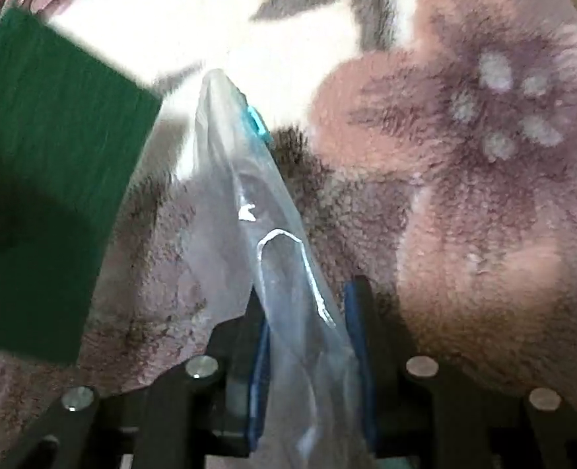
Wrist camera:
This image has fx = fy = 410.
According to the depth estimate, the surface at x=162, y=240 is 20.3cm from the camera.
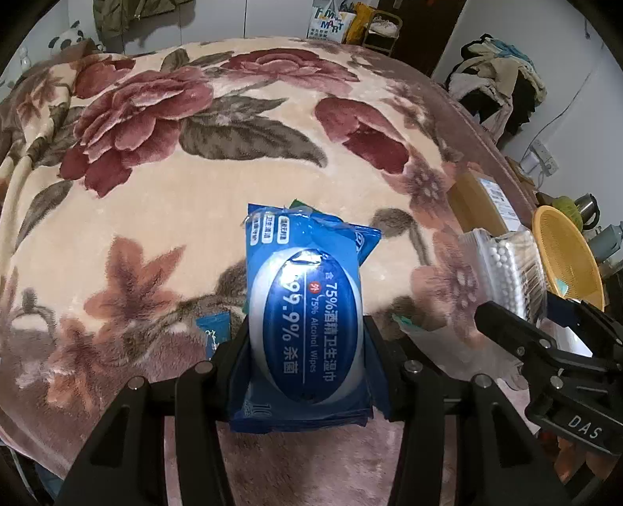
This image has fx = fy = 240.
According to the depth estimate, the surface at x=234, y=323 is 23.7cm from the camera.
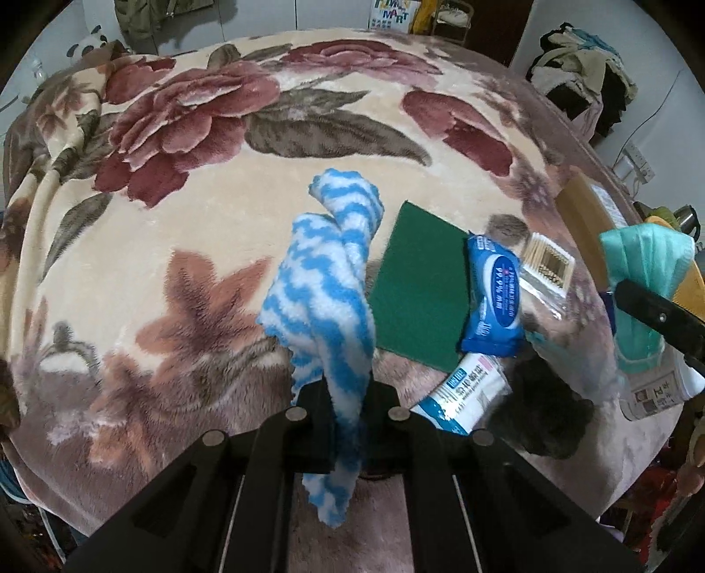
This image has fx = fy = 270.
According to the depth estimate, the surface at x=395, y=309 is 23.2cm from the camera.
